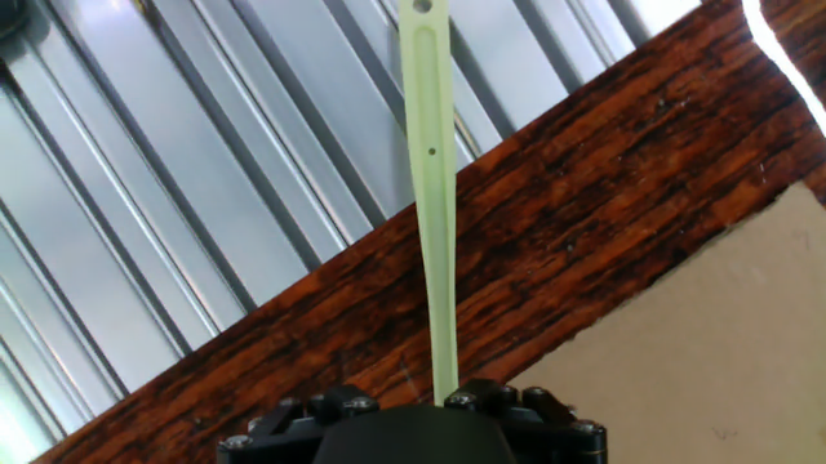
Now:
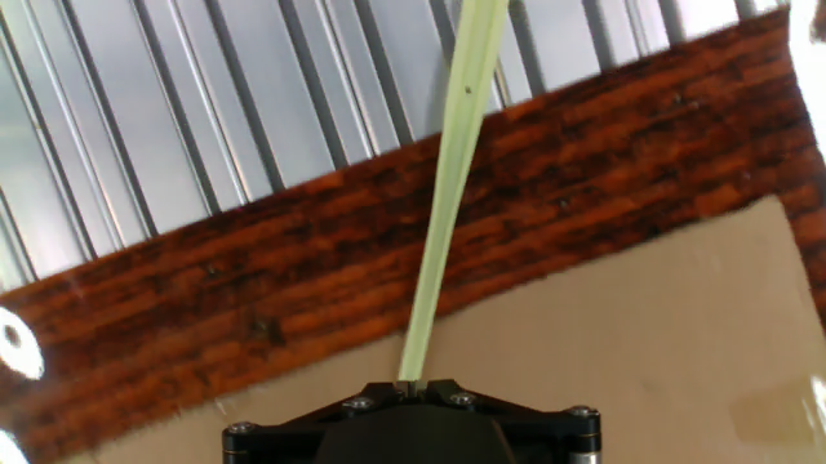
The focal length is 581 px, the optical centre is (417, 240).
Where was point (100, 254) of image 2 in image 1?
[70, 431]
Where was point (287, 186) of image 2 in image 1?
[259, 305]
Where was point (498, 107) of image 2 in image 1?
[470, 160]
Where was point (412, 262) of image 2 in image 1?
[419, 354]
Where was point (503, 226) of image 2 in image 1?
[511, 288]
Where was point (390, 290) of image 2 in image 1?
[403, 391]
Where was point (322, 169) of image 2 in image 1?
[295, 278]
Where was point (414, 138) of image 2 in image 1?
[387, 216]
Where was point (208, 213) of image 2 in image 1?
[180, 357]
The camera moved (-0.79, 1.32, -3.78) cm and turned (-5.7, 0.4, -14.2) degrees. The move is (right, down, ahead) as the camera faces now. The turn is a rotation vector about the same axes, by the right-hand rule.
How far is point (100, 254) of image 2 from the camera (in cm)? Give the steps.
Match in image 1: (70, 431)
Lens distortion: small
With the camera's turn undone = (70, 431) rotated by (5.7, -0.4, 14.2) degrees = (43, 281)
Parallax in x = 43 - 100 = -57 px
Pixels from centre = 43 - 417 = -374 px
Depth = (focal length · move right - pixels from centre · move ahead) / parallax = (581 · (-0.79) - (-374) · (-3.78)) / (-57) = (-458.99 - 1413.72) / (-57) = -1872.71 / (-57) = 32.9 cm
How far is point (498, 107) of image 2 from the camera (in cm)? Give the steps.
Match in image 1: (470, 160)
Lens distortion: small
With the camera's turn undone = (470, 160) rotated by (5.7, -0.4, 14.2) degrees = (492, 116)
Parallax in y = 116 - 107 = 9 px, too small to triangulate
Depth ≈ 31.0 cm
